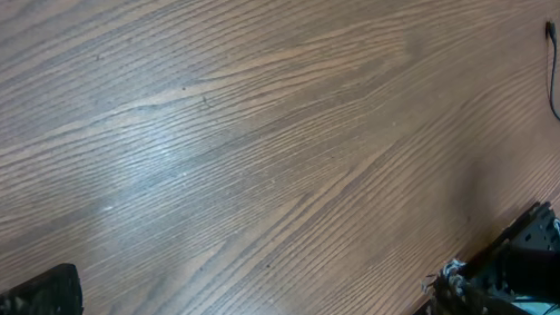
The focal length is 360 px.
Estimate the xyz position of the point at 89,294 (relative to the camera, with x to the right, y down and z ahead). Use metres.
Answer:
(-0.167, 0.120, 0.308)

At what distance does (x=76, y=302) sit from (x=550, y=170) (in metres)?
0.748

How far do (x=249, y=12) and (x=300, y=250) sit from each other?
0.905 feet

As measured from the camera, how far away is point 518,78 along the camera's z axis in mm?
627

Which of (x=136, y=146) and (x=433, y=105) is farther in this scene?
(x=433, y=105)

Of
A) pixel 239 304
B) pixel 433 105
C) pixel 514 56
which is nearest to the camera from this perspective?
pixel 239 304

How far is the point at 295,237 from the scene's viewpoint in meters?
0.404

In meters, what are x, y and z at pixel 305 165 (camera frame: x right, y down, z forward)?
(0.029, 0.009, 0.421)

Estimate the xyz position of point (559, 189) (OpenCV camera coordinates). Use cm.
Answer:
(47.9, 5.5, 63.9)

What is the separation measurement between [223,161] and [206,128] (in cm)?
3.9

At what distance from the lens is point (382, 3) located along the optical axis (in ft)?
1.665

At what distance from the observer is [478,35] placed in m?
0.593

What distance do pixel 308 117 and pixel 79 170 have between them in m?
0.250

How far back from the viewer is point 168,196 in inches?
13.69

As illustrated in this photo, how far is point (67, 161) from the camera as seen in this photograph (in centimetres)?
31.2

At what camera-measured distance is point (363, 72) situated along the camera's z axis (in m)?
0.477

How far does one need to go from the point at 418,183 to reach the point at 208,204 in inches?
11.41

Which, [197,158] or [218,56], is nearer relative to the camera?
[197,158]

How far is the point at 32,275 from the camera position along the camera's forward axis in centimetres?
29.0

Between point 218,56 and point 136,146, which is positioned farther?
point 218,56

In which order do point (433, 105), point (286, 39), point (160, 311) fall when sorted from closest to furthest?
point (160, 311), point (286, 39), point (433, 105)

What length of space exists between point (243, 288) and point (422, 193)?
0.277 meters

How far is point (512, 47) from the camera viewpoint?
632 mm
